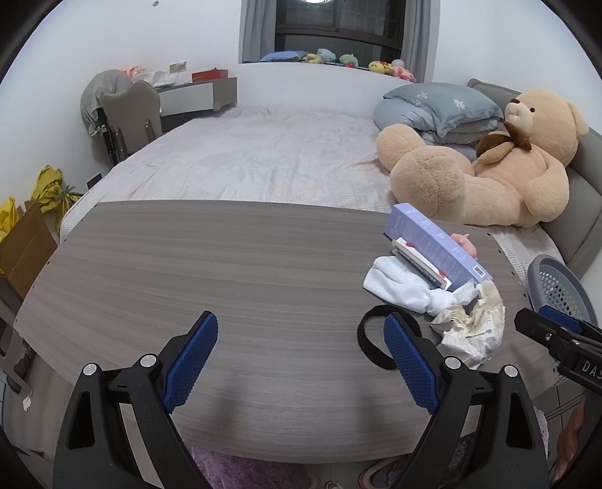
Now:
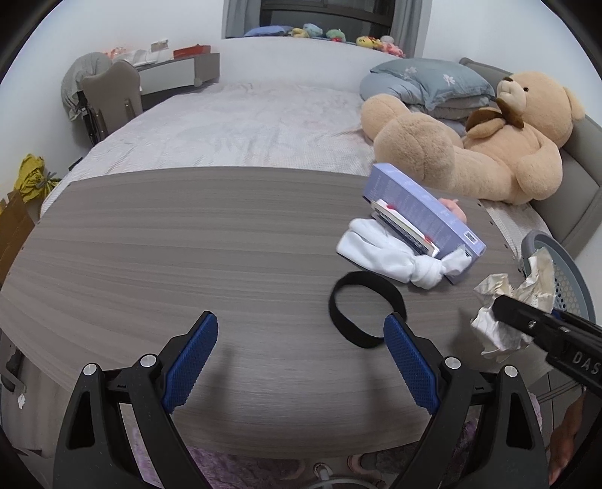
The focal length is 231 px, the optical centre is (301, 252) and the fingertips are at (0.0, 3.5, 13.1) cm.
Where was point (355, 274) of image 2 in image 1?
[380, 307]
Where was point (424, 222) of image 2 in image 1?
[439, 258]
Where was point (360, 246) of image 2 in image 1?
[383, 282]
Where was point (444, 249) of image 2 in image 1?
[456, 282]
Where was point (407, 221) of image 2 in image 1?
[424, 257]
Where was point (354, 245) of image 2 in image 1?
[378, 281]
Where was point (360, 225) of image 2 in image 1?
[382, 262]
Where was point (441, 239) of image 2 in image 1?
[453, 273]
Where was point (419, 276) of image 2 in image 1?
[433, 307]
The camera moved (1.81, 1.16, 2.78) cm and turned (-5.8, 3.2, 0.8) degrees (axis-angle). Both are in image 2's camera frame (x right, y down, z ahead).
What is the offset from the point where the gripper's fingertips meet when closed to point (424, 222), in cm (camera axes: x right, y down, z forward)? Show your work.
Match in image 1: (439, 258)
Lens distortion: too large to triangulate
Depth by eye ~ 20.5 cm
Right of the camera ~ 12.2 cm
Down from the camera ~ -2.9 cm
Offset = (right, down, depth) - fingertips = (12.2, -2.9, 20.5) - (0.0, 3.5, 13.1) = (12.2, -6.4, 7.4) cm
Would the fingertips close on that exact spot? no
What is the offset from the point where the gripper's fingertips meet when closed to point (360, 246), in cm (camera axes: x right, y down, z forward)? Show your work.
Match in image 1: (383, 282)
Lens distortion: too large to triangulate
Depth by eye ~ 20.1 cm
Right of the camera = (x - centre x) * depth / focal length = (360 - 301) * 20.1 / 231 = 5.1 cm
Down from the camera = (y - centre y) * depth / focal length = (246 - 252) * 20.1 / 231 = -0.5 cm
Offset = (right, down, depth) - fingertips = (5.1, -0.5, 20.1) - (0.0, 3.5, 13.1) = (5.1, -4.0, 7.0) cm
Would the fingertips close on that exact spot? no
